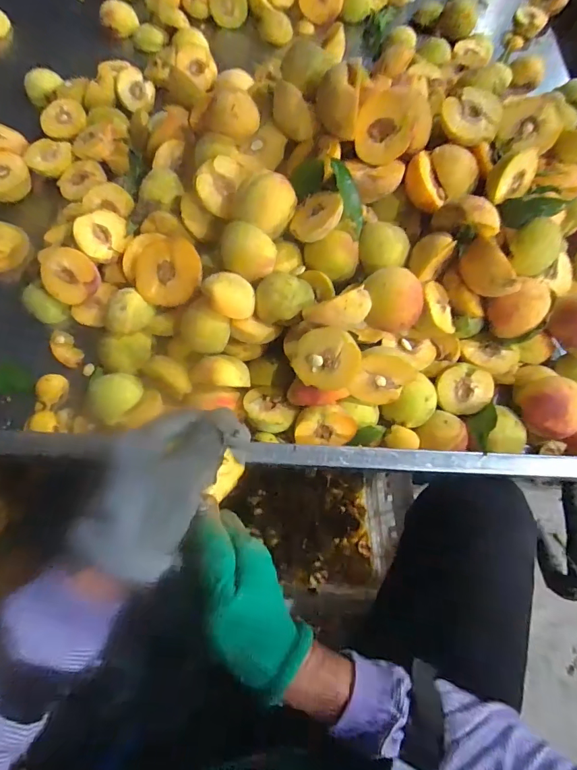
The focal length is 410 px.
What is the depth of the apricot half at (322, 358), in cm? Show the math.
Opposite edges: (290, 360), (361, 359)
Physical size: about 6.9 cm
Size in the image = sqrt((361 - 290)^2 + (360 - 359)^2) = 71 px
Depth = focal length * physical size / size in the image = 410 * 6.9 / 71 = 39.8 cm
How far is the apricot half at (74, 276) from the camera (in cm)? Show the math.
Opposite edges: (39, 276), (100, 276)
Physical size: about 6.9 cm
Size in the image = 100 - 39 = 61 px
Depth = focal length * physical size / size in the image = 410 * 6.9 / 61 = 46.4 cm
